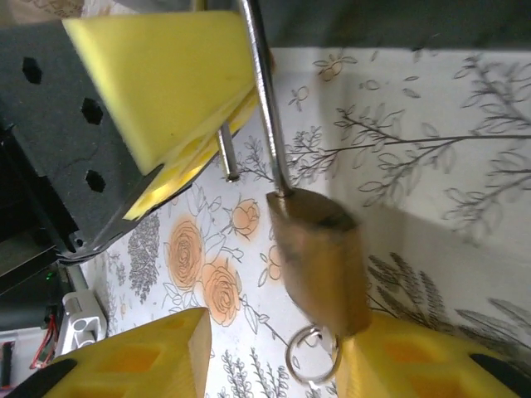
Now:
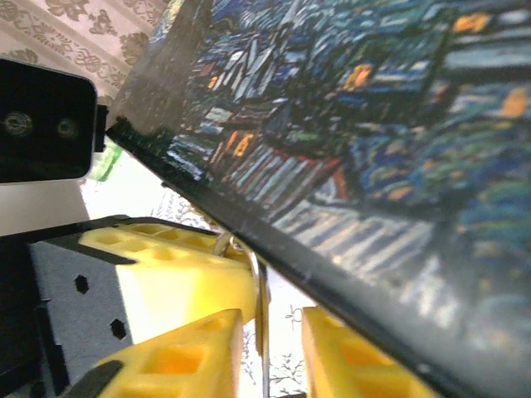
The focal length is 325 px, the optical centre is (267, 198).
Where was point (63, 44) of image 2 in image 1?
out of view
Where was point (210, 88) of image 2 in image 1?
out of view
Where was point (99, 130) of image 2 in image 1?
out of view
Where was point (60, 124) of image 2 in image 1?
out of view
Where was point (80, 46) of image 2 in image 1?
out of view
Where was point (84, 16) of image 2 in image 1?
out of view
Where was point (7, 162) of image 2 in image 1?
out of view
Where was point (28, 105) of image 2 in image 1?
out of view
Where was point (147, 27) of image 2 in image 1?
out of view
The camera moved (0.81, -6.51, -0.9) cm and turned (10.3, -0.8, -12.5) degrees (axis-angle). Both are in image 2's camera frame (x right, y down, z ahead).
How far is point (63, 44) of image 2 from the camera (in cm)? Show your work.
In image 1: out of view, so can't triangulate
Depth by eye ≈ 57.0 cm
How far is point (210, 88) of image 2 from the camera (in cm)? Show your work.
In image 1: out of view, so can't triangulate
Depth by eye ≈ 10.5 cm
